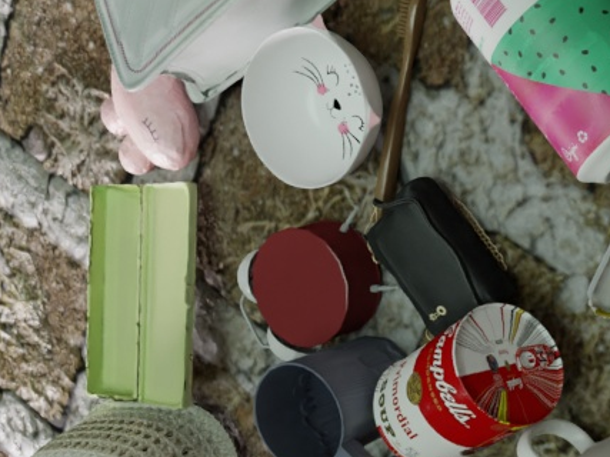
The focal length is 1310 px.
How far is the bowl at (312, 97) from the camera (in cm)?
95.5
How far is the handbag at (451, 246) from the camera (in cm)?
93.9
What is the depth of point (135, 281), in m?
1.091
